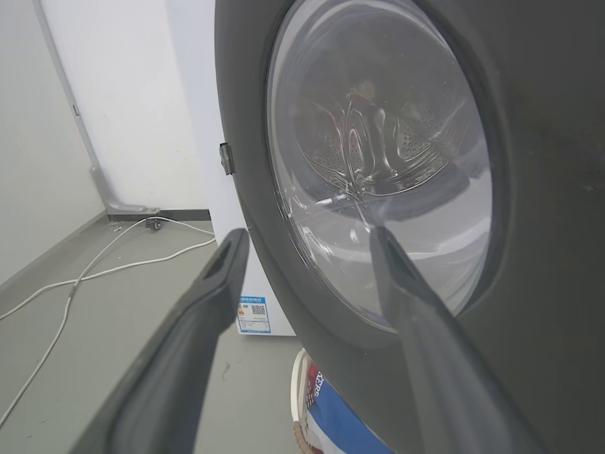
How much further away from here is pixel (125, 241) than pixel (149, 62), in centimetres? Number only. -> 21.0
Between pixel (14, 26) and pixel (241, 405), how far is it, in centimetres? Number only. -> 116.8
Find the distance between pixel (241, 405) and the camera. Give it in centimetres. Number only. -> 59.8
Quick one: depth of pixel (29, 186), in centimetres? Number only. -> 92.7
Where along the depth axis is pixel (130, 109), counting from the camera, in centimetres? Number only. -> 104.7
Camera distance of pixel (108, 60), in centimetres? Number only. -> 96.8
Depth estimate for pixel (14, 26), please. Give it in centimetres. Number only. -> 83.5
I'm wondering how far pixel (29, 186) is from pixel (125, 241). Give it in centimetres. Number only. -> 33.5
